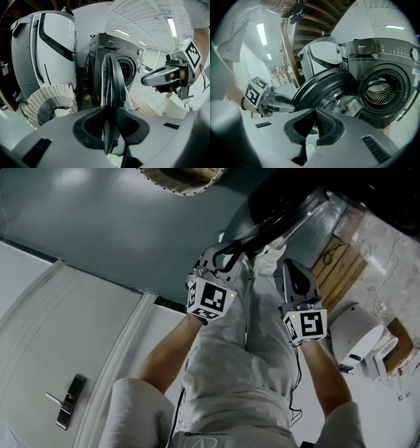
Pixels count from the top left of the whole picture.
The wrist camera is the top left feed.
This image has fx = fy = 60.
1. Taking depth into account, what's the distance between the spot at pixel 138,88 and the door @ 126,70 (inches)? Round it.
72
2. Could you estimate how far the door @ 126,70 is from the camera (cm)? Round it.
67
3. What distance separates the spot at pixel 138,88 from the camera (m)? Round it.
2.10
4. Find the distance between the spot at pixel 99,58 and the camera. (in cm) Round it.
44
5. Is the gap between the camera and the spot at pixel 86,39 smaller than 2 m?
Yes.
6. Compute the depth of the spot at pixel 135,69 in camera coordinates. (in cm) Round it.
66
